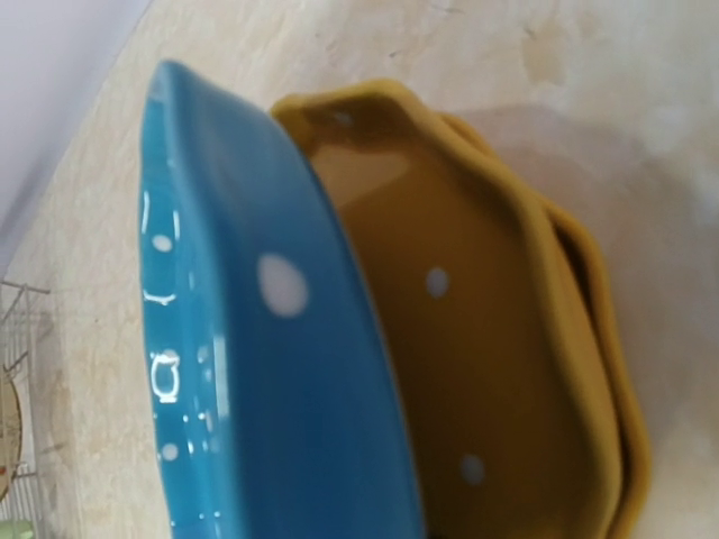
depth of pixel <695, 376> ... 4.8 inches
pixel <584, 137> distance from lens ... 5.8 inches
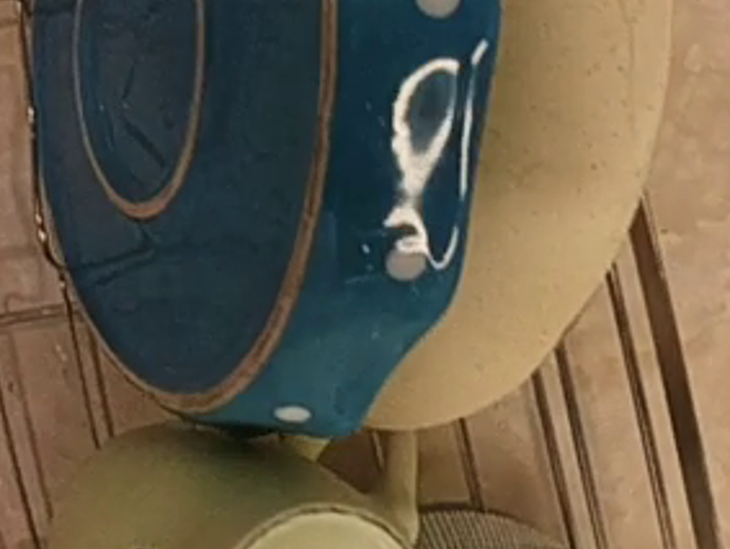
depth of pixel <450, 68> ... 5.8 inches
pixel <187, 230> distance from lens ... 7.7 inches
